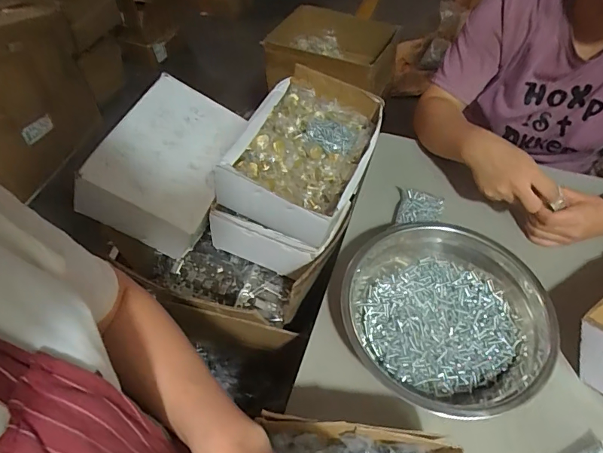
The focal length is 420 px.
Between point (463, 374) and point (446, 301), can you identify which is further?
point (446, 301)

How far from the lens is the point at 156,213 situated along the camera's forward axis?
0.642 m

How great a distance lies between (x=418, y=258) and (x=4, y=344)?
50.5cm

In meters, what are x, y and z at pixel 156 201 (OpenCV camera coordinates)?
(-0.223, -0.038, 0.651)

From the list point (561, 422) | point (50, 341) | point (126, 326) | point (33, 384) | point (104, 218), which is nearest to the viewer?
point (33, 384)

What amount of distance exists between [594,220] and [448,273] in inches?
8.60

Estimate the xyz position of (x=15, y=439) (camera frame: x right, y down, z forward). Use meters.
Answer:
(-0.129, 0.096, 0.194)

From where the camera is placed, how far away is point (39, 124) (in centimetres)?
161.7

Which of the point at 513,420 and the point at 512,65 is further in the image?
the point at 512,65

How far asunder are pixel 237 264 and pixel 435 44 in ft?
5.281

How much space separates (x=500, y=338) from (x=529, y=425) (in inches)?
3.93

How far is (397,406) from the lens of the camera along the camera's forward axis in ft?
1.663

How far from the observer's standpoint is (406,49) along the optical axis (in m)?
2.006

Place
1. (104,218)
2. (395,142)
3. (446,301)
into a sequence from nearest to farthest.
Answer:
(446,301) < (104,218) < (395,142)

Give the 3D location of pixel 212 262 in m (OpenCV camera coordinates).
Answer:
(-0.158, 0.064, 0.757)

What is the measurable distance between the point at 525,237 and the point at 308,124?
40.6cm

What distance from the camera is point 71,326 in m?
0.243

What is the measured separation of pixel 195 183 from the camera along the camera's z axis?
0.702 metres

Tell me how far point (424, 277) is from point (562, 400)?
8.43 inches

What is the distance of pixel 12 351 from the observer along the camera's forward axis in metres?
0.205

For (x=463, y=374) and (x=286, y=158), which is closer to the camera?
(x=463, y=374)

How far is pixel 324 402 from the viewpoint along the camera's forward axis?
524 mm

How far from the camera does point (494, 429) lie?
0.491 m
